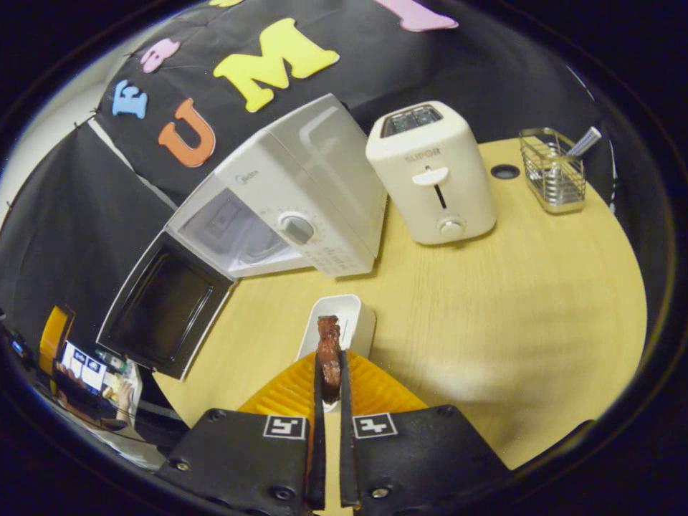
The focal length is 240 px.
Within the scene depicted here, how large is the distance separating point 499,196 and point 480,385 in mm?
310

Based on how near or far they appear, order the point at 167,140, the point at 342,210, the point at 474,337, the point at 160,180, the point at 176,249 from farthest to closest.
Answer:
the point at 160,180
the point at 167,140
the point at 176,249
the point at 342,210
the point at 474,337

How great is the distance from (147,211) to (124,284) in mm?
699

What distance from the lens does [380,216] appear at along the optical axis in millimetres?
367

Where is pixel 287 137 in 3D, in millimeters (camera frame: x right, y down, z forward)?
(-57, -148, 210)

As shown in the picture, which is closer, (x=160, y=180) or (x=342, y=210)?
(x=342, y=210)

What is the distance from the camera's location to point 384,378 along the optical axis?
0.105 meters

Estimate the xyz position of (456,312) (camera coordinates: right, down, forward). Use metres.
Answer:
(0.129, 0.068, 0.232)

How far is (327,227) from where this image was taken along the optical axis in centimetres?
25.7

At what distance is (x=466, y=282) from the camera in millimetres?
249

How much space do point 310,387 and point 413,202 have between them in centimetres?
23.4

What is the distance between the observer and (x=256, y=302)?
446 millimetres

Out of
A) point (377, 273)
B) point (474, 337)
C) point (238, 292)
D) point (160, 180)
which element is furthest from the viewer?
point (160, 180)

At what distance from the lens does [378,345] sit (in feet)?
0.833

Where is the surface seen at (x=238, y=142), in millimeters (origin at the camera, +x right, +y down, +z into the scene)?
(-343, -446, 623)

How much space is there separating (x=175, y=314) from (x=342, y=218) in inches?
17.88

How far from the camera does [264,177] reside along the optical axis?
20.8 centimetres

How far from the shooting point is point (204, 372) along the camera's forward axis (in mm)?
374

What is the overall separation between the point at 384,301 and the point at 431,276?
7.2cm

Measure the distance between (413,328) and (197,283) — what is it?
479 millimetres

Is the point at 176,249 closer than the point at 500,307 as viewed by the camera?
No

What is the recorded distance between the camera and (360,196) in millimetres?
319

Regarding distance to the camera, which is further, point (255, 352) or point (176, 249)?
point (176, 249)
